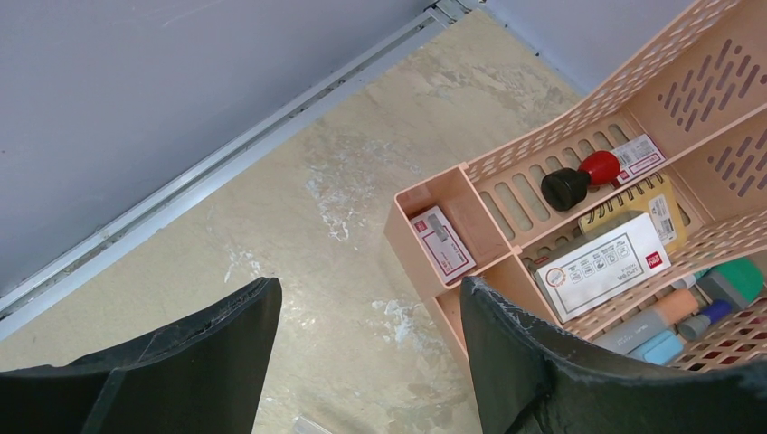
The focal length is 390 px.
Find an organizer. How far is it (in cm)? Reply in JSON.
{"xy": [683, 95], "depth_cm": 38.0}
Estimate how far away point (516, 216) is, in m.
0.404
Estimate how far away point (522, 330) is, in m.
0.091
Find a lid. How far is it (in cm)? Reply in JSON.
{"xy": [565, 183], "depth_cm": 37.6}
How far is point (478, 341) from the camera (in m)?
0.121
